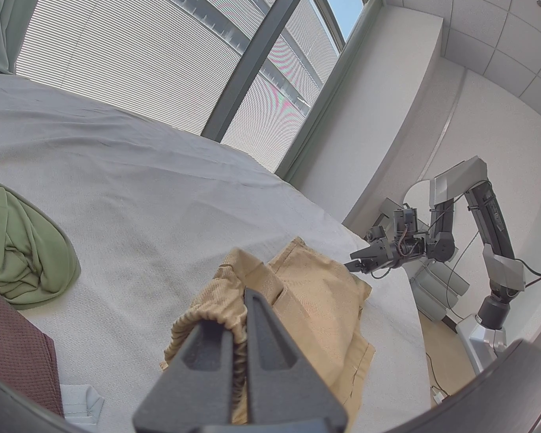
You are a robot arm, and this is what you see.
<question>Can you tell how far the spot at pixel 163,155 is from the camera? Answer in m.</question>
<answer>0.539 metres</answer>
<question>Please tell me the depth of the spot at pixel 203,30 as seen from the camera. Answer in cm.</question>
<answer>86.2 centimetres</answer>
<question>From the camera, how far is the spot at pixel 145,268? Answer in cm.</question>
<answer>20.9 centimetres</answer>
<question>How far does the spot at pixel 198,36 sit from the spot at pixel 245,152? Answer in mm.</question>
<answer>1000 millimetres</answer>
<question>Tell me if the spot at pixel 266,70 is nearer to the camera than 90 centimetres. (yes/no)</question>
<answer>no</answer>
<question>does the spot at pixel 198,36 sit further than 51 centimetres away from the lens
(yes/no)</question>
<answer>yes</answer>
